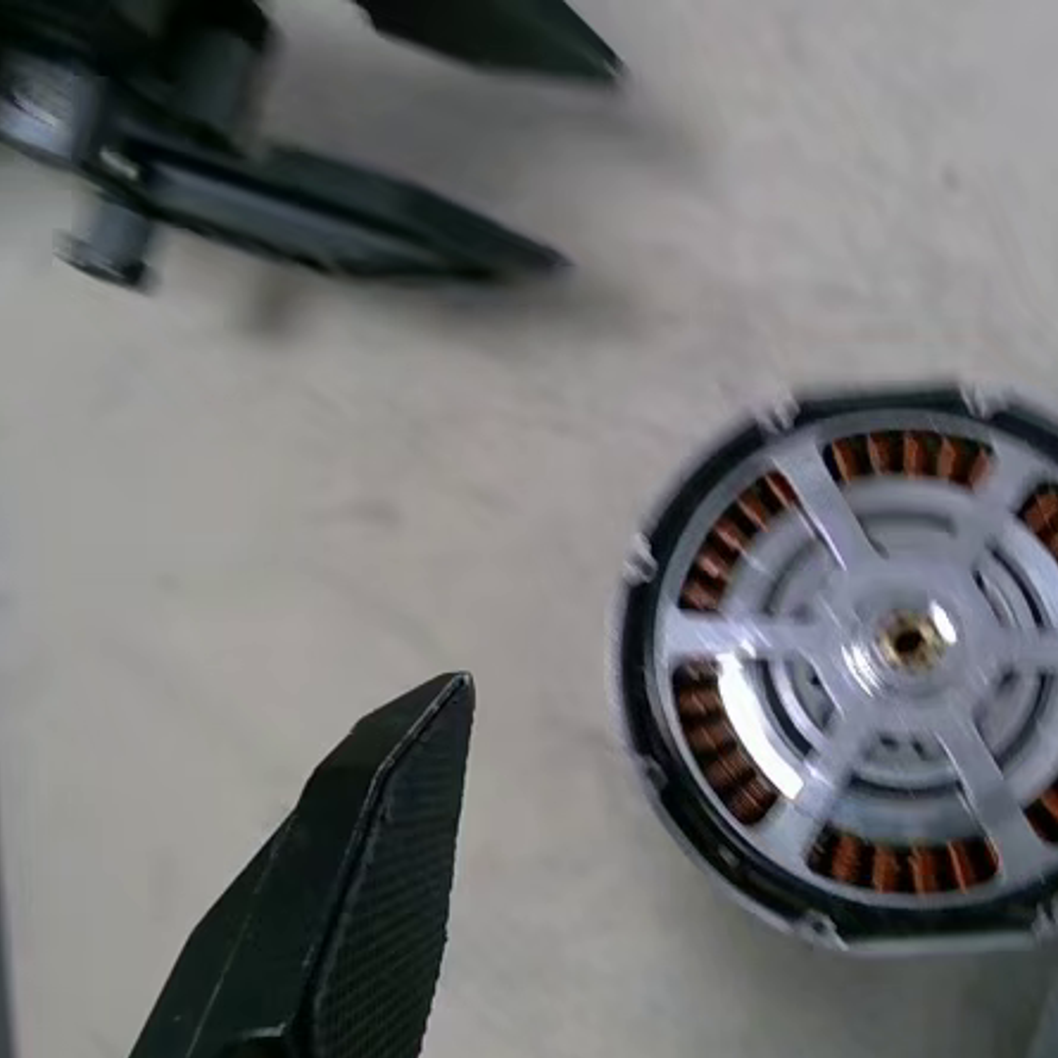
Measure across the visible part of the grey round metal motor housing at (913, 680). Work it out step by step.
Physical size ≈ 7.9 cm
Opposite edges: (888, 393), (937, 945)
Size in the image = √((937 - 888)² + (945 - 393)²) = 554 px
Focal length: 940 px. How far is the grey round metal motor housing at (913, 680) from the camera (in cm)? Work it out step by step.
Distance from the camera = focal length × physical size / size in the image = 940 × 7.9 / 554 = 13.4 cm
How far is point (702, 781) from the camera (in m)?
0.131
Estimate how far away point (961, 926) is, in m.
0.120
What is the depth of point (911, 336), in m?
0.172
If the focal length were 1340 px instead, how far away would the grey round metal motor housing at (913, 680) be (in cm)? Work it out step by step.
Distance from the camera = focal length × physical size / size in the image = 1340 × 7.9 / 554 = 19.1 cm
